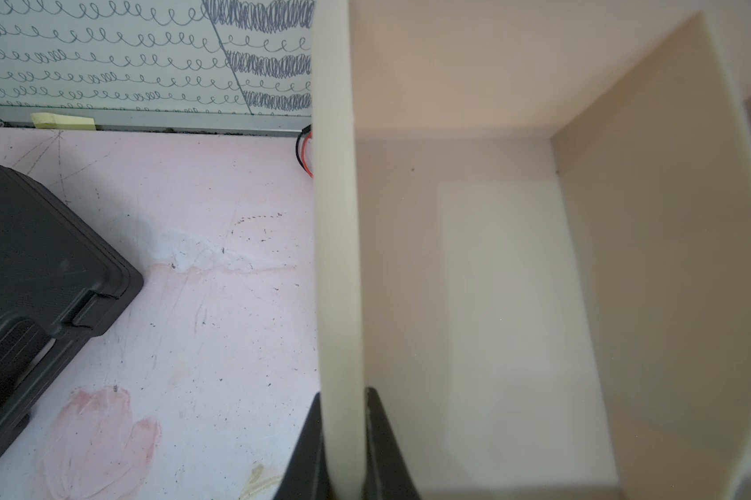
I need to line up with the black case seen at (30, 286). How far sideways?
A. right: 281 millimetres
B. left: 281 millimetres
B.
Distance from the jaw tips to the black case along the approach axis?
A. 982 millimetres
B. 158 millimetres
C. 534 millimetres
D. 290 millimetres
B.
